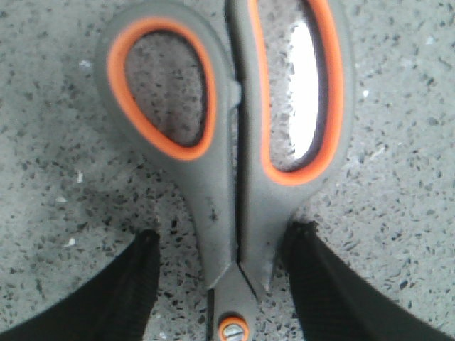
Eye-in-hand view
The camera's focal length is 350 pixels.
To get the tool pointing straight at the scissors at [219, 170], which way do I go and by how much in millimetres? 2 mm to the left, 28 mm up
Along the approach direction, how far is the scissors at [219, 170] past the fingertips in millimetres? 5 mm
